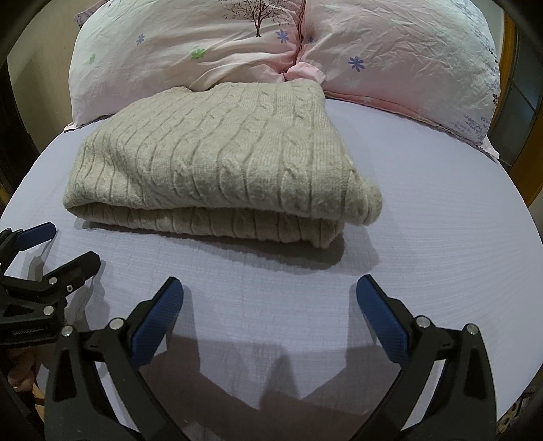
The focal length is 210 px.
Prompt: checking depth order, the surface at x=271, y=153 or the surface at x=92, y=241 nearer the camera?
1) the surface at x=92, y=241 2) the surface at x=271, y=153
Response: 2

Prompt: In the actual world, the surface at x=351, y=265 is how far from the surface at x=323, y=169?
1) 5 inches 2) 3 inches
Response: 2

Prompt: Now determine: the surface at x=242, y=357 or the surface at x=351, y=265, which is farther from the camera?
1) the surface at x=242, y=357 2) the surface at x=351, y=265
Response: 2

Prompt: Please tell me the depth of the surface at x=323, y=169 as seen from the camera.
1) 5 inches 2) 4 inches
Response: 2

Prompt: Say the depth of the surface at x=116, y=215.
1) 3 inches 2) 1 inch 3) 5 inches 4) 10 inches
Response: 3

